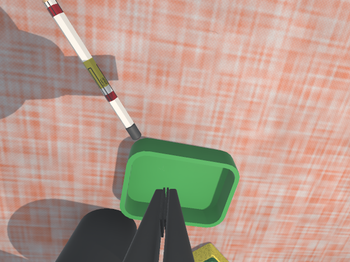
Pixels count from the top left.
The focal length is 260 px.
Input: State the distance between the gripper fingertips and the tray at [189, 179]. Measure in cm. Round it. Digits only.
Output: 13
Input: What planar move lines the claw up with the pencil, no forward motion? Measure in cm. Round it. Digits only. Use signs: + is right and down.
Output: [-6, -4]
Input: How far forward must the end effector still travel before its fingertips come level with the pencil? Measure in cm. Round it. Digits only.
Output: 10
